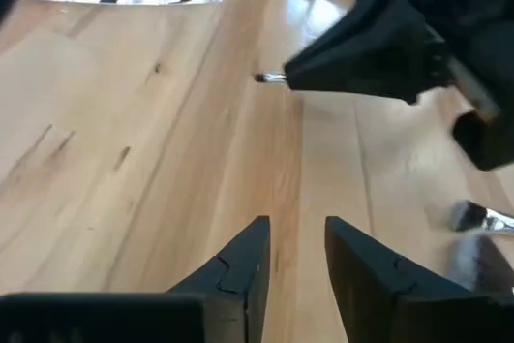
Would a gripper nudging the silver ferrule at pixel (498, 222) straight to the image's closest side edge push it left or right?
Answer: right
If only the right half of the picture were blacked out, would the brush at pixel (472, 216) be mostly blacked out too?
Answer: yes
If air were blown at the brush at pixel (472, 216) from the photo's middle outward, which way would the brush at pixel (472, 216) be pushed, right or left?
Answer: right
